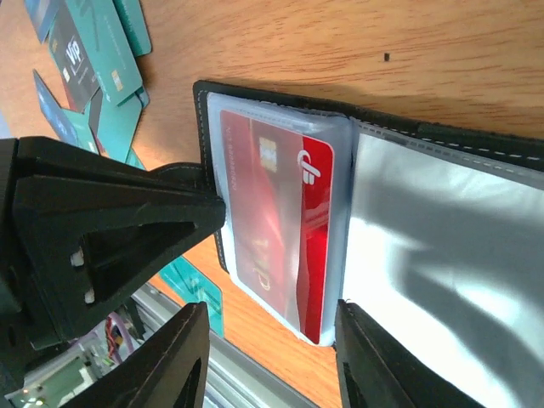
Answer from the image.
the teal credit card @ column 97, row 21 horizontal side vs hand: left
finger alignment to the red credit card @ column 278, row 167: right: 0.002 meters / up: 0.034 meters
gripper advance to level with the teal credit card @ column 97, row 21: 0.130 meters
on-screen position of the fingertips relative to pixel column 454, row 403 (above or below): above
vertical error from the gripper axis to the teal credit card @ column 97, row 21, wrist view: up: 0.082 meters
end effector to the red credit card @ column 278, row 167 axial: 0.033 meters
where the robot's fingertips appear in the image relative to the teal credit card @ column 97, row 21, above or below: below
